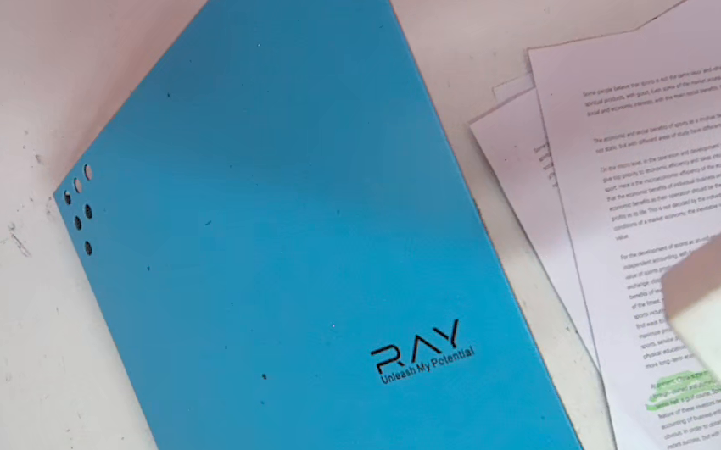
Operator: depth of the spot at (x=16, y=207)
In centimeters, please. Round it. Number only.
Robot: 35
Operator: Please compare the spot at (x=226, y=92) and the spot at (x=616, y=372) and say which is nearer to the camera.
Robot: spot at (x=226, y=92)
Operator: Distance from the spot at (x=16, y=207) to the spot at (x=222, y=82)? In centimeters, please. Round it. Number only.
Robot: 20
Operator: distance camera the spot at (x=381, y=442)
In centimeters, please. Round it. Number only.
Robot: 22
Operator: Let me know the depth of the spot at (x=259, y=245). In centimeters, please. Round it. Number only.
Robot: 24
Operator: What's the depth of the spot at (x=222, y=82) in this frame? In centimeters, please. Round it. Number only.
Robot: 24
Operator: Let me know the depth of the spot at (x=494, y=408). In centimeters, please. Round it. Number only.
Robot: 20
